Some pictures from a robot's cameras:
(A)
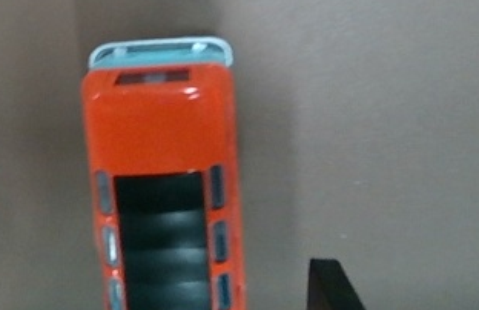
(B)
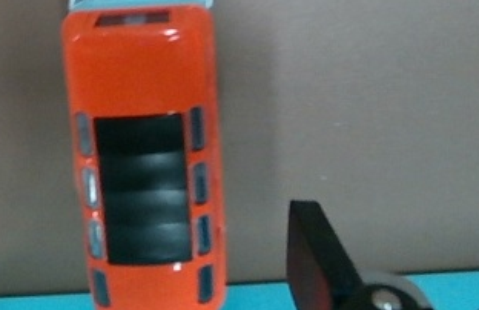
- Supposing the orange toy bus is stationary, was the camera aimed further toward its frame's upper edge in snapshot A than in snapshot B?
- yes
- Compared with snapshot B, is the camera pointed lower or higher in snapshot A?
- higher
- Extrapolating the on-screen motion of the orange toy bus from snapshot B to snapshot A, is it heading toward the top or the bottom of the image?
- the bottom
